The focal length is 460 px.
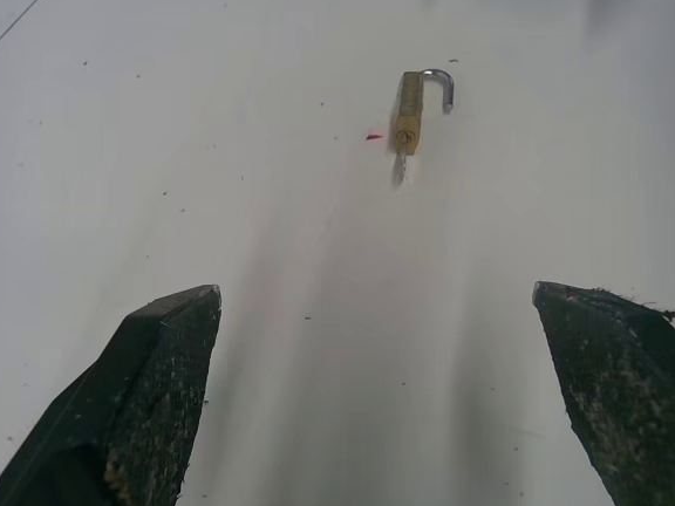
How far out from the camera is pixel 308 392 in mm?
145

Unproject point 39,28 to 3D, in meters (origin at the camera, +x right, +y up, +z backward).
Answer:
(-0.162, 0.123, -0.250)

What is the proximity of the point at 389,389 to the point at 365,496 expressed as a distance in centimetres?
3.1

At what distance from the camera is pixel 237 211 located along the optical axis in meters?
0.180

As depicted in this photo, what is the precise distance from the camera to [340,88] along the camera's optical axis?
0.204 metres

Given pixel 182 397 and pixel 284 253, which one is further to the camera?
pixel 284 253

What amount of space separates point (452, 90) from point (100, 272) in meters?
0.159

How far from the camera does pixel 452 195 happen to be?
0.174m

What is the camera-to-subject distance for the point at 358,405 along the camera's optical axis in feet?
0.464

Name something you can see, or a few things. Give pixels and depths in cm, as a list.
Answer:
- padlock (409, 114): 18.4 cm
- key (400, 166): 18.2 cm

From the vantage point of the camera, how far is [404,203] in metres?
0.175

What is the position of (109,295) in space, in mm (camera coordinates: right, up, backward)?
(-82, -16, -167)

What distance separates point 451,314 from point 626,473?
84mm

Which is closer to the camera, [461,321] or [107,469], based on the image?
[107,469]

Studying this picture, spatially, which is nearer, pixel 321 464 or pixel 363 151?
pixel 321 464

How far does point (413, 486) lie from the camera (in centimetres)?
12.9

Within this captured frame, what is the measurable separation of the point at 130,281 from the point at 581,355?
14.8 centimetres

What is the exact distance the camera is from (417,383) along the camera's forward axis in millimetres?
143
